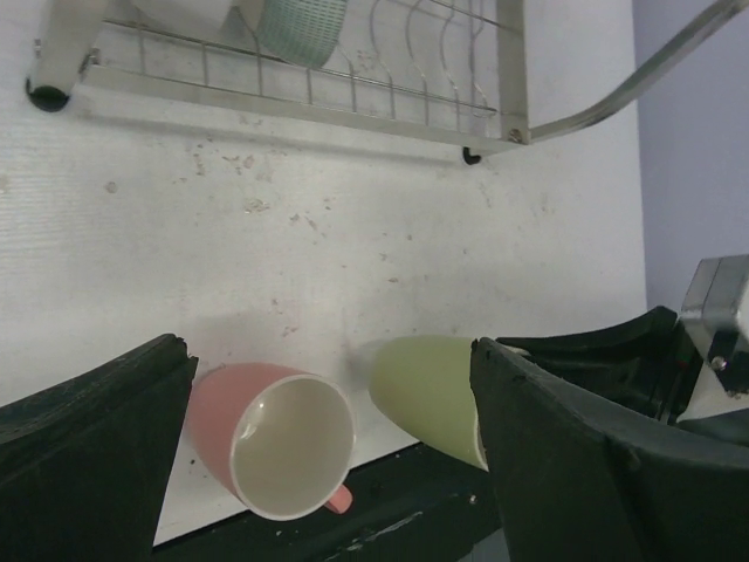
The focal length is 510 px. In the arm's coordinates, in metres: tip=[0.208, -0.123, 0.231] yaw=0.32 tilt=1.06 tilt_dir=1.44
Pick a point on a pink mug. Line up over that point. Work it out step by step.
Pink mug: pixel (269, 418)
Going straight down, the gripper lands at: (130, 318)
Offset right in the image: about 0.092 m
Offset up in the image: about -0.074 m
Image right, in the arm's axes = (cos(yaw), sin(yaw)) = (cos(0.32), sin(0.32)) = (0.949, 0.315)
Image up, in the arm's axes = (-sin(yaw), cos(yaw)) = (-0.315, 0.949)
Move = offset right * image right + offset up * image up = 0.092 * (0.949, 0.315) + (-0.074) * (-0.315, 0.949) = (0.111, -0.041) m
Goal = tip + move = (0.208, -0.123) + (0.111, -0.041) = (0.319, -0.164) m
Distance to move = sqrt(0.111^2 + (-0.041)^2) = 0.118 m
Lined up before the move (within 0.02 m)? 0.118 >= 0.02, so no
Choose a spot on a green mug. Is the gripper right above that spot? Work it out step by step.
Green mug: pixel (418, 383)
Going straight down, the gripper lands at: (130, 318)
Offset right in the image: about 0.160 m
Offset up in the image: about -0.044 m
Image right, in the arm's axes = (cos(yaw), sin(yaw)) = (cos(0.32), sin(0.32)) = (0.949, 0.315)
Image up, in the arm's axes = (-sin(yaw), cos(yaw)) = (-0.315, 0.949)
Move = offset right * image right + offset up * image up = 0.160 * (0.949, 0.315) + (-0.044) * (-0.315, 0.949) = (0.166, 0.009) m
Goal = tip + move = (0.208, -0.123) + (0.166, 0.009) = (0.374, -0.114) m
Distance to move = sqrt(0.166^2 + 0.009^2) = 0.166 m
Lined up (within 0.02 m)? 0.166 >= 0.02, so no
